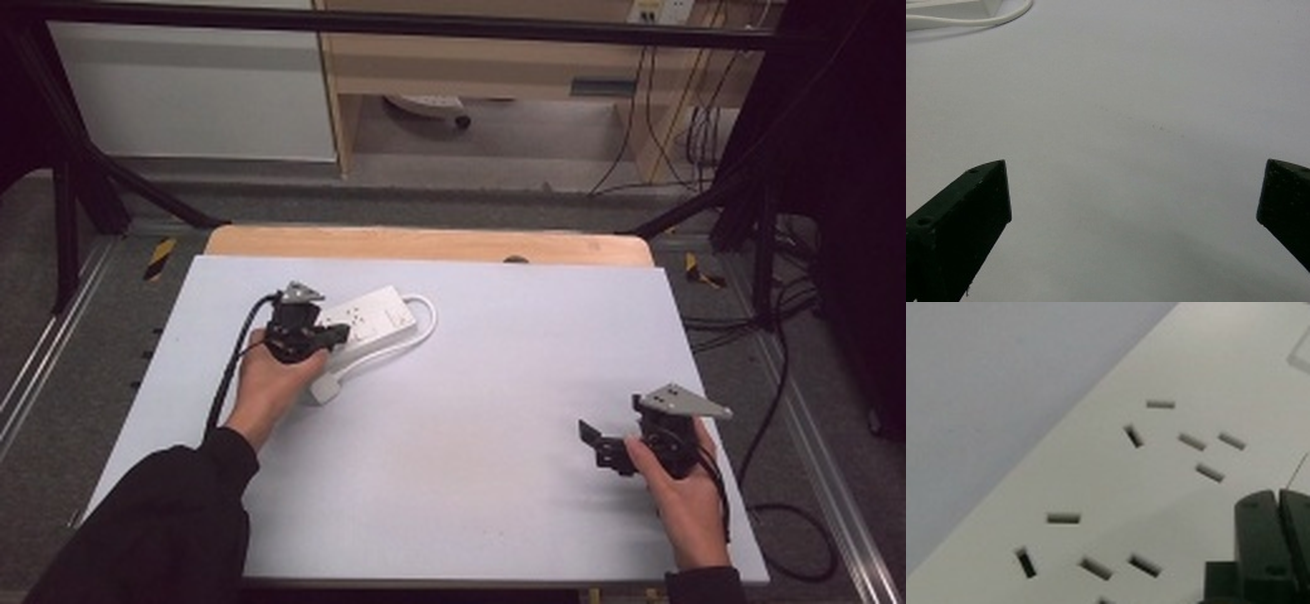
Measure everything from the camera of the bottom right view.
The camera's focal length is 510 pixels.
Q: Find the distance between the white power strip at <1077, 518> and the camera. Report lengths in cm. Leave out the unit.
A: 13.0
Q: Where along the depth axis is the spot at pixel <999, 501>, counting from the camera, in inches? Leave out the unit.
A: 5.3
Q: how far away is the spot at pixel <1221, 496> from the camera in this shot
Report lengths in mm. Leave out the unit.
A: 129
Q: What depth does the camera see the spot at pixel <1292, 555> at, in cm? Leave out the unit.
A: 8.2
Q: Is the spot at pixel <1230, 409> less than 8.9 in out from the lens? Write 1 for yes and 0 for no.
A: 1
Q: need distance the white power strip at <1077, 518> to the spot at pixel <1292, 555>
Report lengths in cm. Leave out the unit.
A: 6.1
